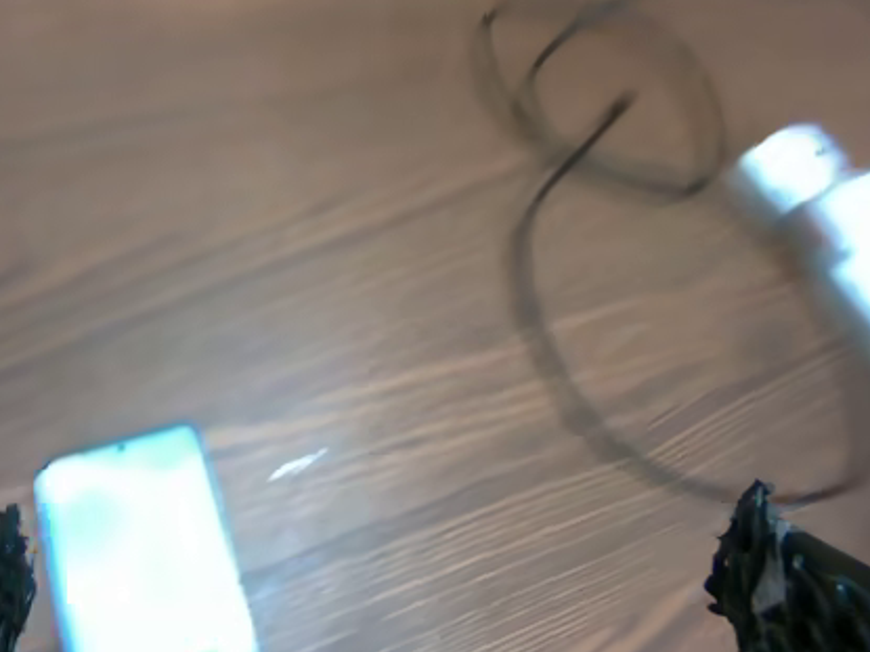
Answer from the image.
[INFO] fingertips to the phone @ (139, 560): 0.251 meters
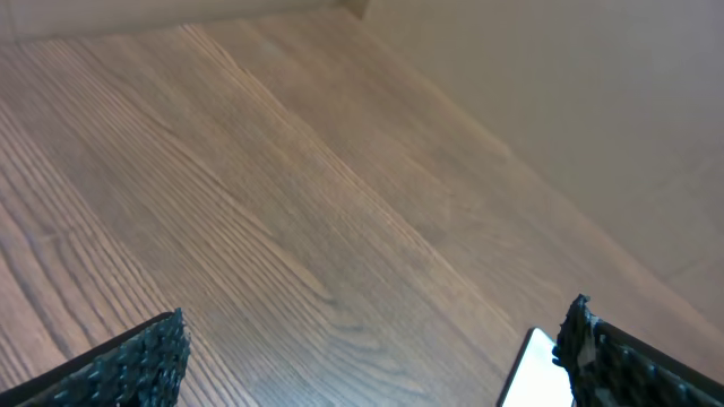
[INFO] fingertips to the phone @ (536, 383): 0.420 meters
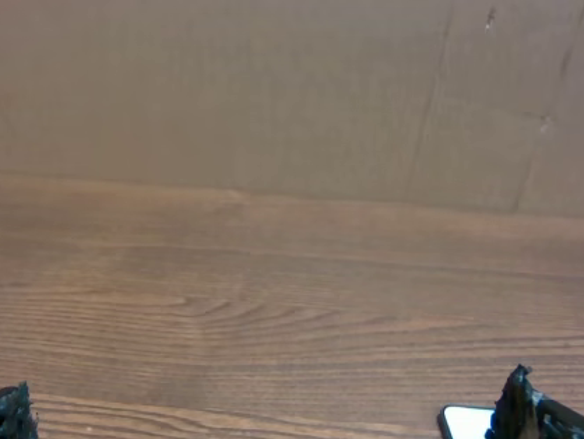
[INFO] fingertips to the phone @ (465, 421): 0.256 meters
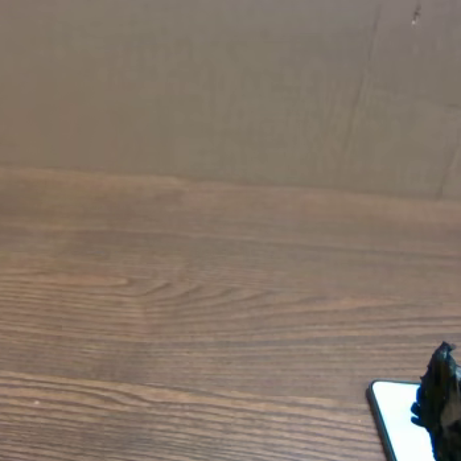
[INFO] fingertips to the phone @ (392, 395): 0.256 meters
